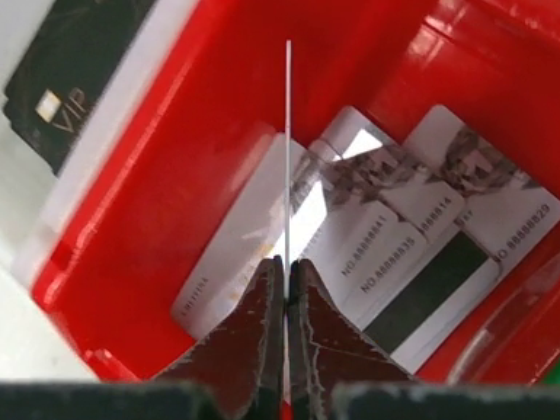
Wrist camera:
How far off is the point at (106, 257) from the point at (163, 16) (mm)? The point at (163, 16) and the point at (106, 257) sit about 72 mm from each other.
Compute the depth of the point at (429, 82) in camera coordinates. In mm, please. The point at (429, 82) has a depth from the camera of 211 mm.
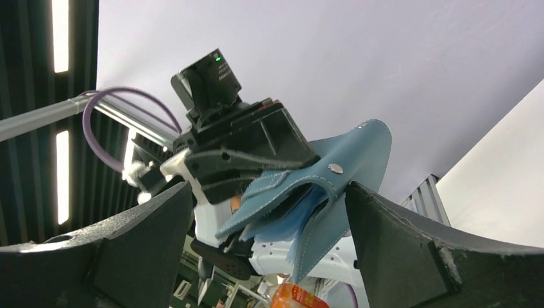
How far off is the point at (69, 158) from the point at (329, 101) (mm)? The point at (329, 101) and the point at (69, 158) sit about 2987 mm from each other.
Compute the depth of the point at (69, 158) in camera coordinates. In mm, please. The point at (69, 158) has a depth from the camera of 2728 mm.
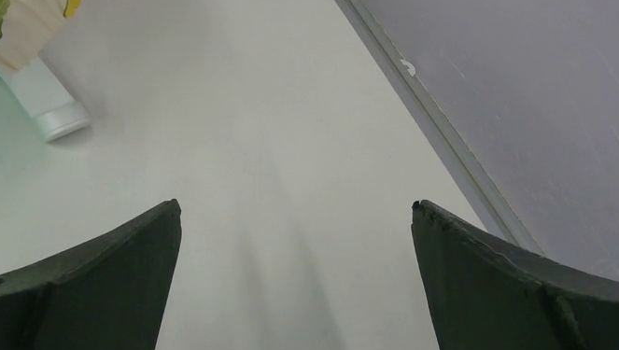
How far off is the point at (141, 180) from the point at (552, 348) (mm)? The point at (552, 348) and the point at (141, 180) sit about 247 mm from each other.
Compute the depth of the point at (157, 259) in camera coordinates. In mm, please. The point at (157, 259) has a depth from the camera of 122 mm.
